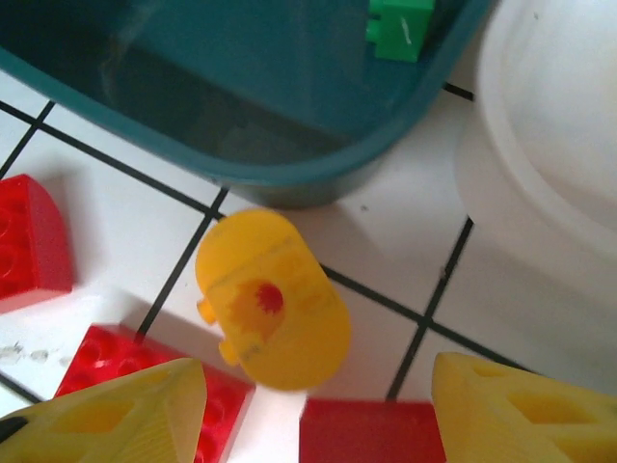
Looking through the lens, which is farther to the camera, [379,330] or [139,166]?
[139,166]

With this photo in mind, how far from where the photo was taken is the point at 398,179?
163 millimetres

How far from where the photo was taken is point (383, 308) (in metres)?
0.152

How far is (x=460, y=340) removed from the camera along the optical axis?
0.482ft

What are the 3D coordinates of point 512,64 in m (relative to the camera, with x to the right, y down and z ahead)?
(0.091, -0.077, 0.169)

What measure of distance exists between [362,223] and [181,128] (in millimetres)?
92

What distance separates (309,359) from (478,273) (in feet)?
0.259

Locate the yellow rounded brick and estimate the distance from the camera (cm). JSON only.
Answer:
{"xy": [275, 309], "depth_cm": 12.3}

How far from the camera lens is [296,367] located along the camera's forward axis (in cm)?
11.9

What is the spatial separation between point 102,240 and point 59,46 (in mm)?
81

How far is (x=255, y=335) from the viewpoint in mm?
122

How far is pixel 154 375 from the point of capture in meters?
0.080

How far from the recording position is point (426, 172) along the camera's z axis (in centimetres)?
16.3

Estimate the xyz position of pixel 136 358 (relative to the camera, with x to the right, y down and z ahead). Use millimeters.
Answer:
(-61, 43, 133)

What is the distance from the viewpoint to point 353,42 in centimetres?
17.7

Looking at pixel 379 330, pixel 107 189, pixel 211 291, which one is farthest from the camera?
pixel 107 189

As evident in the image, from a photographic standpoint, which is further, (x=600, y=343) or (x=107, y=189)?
(x=107, y=189)

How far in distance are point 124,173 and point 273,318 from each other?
103 mm

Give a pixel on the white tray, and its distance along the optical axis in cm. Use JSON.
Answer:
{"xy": [549, 145], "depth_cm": 16.0}
